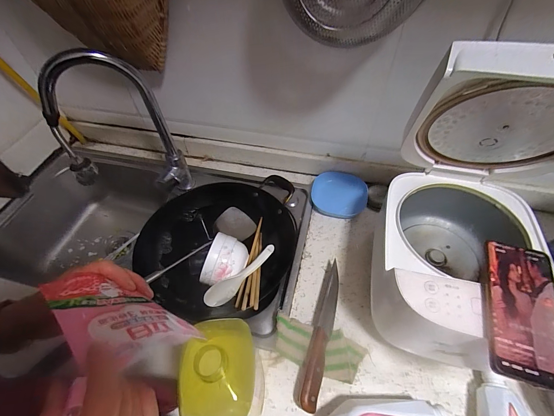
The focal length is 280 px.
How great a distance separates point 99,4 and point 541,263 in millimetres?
725

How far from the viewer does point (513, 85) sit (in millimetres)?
321

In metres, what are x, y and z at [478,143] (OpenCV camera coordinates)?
(0.315, -0.100, 0.436)

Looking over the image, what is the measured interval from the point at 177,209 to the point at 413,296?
1.784 feet

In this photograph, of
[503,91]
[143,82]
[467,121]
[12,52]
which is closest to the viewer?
[503,91]

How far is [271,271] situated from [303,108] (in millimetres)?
372

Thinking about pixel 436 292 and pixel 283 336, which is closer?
pixel 436 292

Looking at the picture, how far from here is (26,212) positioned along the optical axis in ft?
2.381

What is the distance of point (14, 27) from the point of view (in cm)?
62.5

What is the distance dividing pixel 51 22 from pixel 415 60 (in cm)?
75.8

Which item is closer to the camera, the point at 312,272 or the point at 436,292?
the point at 436,292

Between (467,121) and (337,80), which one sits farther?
(337,80)

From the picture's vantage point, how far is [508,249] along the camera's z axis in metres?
0.364

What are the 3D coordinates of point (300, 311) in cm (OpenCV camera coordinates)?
(4.4, 19.6, 53.3)

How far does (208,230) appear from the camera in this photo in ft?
2.856

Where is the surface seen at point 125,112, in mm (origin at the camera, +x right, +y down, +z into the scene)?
(-407, -256, 752)

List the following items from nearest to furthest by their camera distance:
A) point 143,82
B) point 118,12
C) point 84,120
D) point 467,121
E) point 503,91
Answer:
point 503,91 → point 467,121 → point 118,12 → point 143,82 → point 84,120

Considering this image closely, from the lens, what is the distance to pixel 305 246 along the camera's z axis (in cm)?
61.6

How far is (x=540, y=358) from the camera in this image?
30.1cm

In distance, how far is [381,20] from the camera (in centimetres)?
35.9

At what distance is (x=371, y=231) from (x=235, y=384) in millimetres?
432

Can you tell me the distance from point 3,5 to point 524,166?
1054 mm

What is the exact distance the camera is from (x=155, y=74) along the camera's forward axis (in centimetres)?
64.1
